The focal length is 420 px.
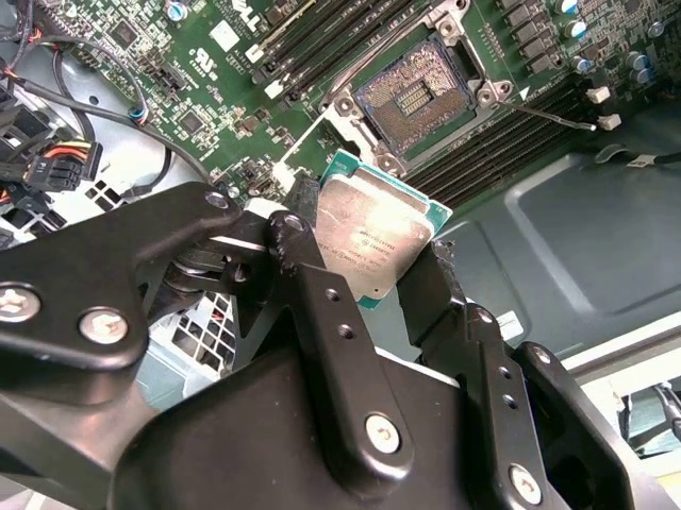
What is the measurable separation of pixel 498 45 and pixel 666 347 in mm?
179

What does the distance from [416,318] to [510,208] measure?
178 mm

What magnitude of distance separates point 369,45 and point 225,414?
0.756 feet

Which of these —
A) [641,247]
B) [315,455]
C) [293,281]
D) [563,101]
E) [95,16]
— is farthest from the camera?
[563,101]

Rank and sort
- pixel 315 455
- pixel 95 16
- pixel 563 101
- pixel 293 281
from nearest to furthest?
pixel 315 455 < pixel 293 281 < pixel 95 16 < pixel 563 101

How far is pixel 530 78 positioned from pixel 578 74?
2.8 centimetres

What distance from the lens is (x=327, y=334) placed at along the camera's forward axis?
0.08 metres

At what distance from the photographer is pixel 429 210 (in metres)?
0.14

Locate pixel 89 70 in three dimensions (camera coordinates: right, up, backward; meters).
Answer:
(-0.158, 0.115, -0.263)

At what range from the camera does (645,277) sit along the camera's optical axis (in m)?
0.19

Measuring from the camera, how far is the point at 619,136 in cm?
26.0

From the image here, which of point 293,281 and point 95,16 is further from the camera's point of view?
point 95,16

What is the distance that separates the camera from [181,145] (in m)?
0.28

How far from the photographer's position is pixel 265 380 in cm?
7.2

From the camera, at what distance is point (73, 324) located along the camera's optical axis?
0.06 metres

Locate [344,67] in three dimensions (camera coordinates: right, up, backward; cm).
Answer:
(0.3, 10.9, -24.7)

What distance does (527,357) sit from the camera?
0.11 metres

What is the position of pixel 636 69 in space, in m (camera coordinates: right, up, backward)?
(0.174, 0.107, -0.243)

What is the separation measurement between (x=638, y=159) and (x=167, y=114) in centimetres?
28.3

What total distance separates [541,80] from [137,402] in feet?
0.89

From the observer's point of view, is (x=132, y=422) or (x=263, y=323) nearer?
(x=132, y=422)

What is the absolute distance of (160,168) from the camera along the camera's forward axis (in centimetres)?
29.4

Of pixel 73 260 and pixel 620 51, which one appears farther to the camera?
pixel 620 51
